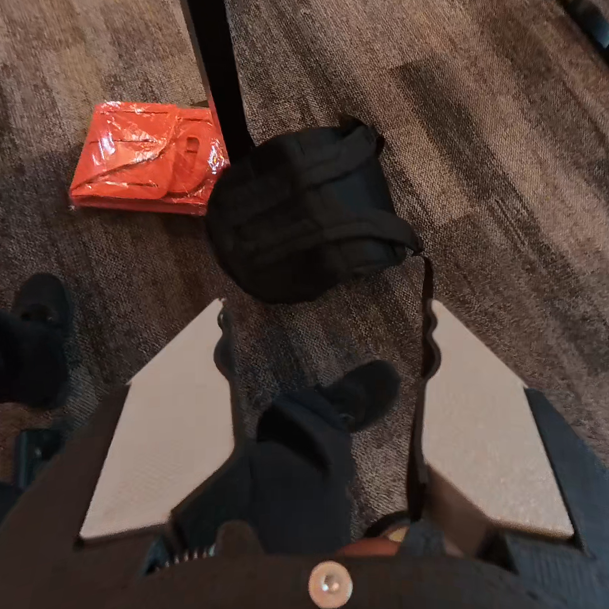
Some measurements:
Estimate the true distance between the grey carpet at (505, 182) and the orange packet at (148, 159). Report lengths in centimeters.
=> 91.2 centimeters
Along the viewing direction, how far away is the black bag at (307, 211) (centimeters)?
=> 75.8 centimeters
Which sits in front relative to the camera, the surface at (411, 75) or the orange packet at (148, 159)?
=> The orange packet at (148, 159)
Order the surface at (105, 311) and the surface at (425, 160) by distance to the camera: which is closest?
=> The surface at (105, 311)
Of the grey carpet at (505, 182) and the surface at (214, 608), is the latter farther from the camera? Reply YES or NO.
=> NO
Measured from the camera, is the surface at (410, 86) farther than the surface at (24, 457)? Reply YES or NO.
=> YES
